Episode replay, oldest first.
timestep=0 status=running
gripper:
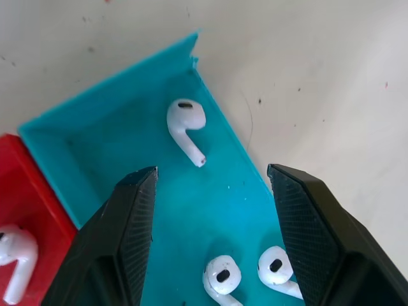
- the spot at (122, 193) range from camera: 0.075 meters.
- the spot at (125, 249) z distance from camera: 0.063 meters.
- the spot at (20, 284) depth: 0.114 meters.
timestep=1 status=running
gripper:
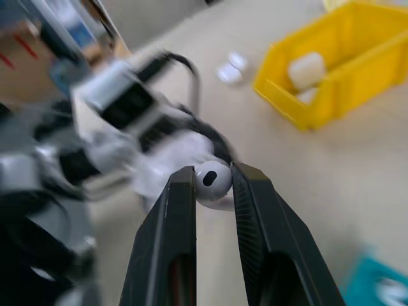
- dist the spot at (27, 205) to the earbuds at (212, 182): 0.287 meters.
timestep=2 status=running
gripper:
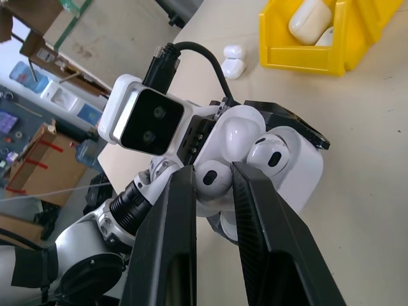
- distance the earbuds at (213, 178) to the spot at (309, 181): 0.052 meters.
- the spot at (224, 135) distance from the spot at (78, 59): 1.111 meters.
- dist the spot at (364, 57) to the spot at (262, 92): 0.132 meters.
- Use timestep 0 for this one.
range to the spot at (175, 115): 0.127 meters.
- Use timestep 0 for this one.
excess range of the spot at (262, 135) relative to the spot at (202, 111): 0.026 meters.
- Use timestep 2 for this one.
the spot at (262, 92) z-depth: 0.370 meters.
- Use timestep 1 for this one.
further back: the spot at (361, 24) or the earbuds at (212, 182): The spot at (361, 24).
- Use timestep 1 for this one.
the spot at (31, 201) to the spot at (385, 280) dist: 0.358 meters.
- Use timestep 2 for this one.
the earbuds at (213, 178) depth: 0.102 meters.
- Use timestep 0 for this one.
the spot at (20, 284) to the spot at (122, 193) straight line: 0.085 meters.
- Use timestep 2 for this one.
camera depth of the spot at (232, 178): 0.102 meters.
